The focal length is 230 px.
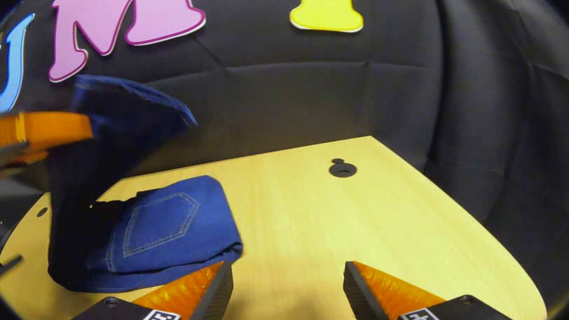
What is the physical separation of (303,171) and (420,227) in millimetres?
244

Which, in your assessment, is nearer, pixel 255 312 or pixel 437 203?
pixel 255 312

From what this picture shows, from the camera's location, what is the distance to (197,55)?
0.340m

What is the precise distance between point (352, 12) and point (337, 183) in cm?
39.4

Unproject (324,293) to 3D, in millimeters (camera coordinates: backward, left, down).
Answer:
(-196, -43, 159)

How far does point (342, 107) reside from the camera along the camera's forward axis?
47.5cm

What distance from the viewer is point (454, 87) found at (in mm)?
456

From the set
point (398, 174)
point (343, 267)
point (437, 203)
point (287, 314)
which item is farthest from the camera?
point (398, 174)

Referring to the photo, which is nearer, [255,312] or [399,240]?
[255,312]

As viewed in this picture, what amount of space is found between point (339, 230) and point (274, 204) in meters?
0.116

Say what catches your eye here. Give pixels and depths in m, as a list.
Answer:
- table (322,227): 0.292 m
- jeans (161,233): 0.252 m

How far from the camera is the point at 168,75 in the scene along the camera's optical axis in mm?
345

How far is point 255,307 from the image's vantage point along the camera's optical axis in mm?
186

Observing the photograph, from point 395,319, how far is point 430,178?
68.6 centimetres

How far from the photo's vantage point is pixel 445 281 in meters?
0.169

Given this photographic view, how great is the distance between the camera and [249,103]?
0.425 metres

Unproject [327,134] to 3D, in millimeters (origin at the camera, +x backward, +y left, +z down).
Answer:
(-513, -100, -67)

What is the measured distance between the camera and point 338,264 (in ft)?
0.754
